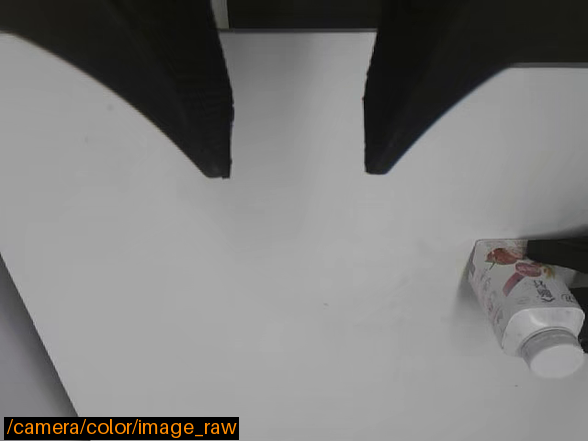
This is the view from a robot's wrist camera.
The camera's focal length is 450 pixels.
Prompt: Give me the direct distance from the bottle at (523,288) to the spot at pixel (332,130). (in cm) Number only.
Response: 19.6

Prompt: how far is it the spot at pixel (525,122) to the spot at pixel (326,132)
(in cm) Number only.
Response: 15.6

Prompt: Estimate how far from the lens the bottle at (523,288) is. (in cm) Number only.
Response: 35.8

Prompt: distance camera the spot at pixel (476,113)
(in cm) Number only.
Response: 35.4

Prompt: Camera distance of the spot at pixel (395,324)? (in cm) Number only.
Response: 48.7

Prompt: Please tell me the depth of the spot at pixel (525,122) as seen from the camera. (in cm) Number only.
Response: 35.7

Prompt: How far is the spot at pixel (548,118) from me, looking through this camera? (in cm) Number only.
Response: 35.5

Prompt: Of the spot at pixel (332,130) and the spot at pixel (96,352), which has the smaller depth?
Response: spot at pixel (332,130)

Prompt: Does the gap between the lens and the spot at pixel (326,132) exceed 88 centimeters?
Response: Nope.

